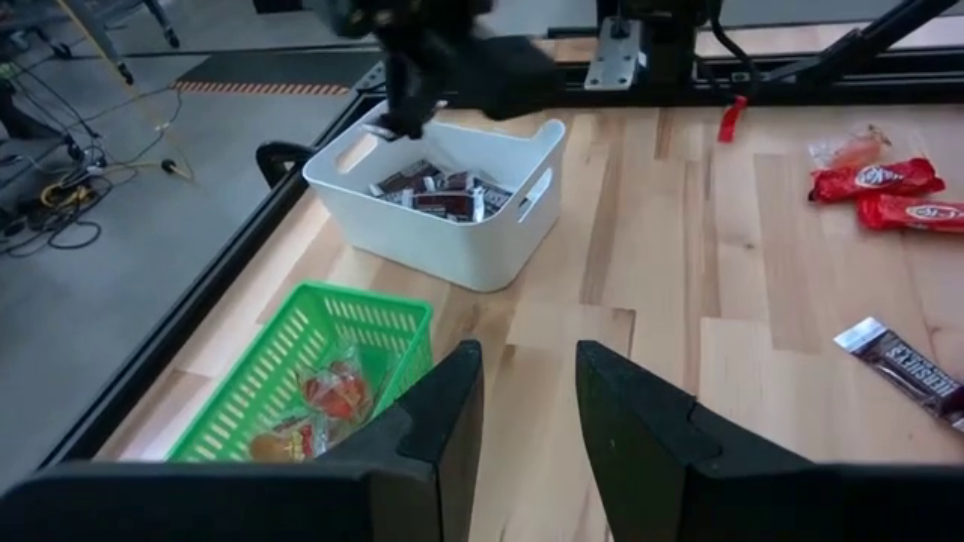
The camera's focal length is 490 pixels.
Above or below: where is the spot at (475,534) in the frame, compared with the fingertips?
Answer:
below
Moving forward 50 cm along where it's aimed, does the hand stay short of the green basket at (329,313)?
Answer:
nope
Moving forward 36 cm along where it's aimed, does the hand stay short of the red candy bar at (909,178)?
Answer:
nope
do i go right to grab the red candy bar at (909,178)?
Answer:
yep
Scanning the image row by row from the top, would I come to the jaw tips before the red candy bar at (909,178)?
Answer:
nope
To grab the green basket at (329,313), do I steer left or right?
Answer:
left
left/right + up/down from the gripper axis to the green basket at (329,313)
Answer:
left 12.6 cm, down 9.3 cm
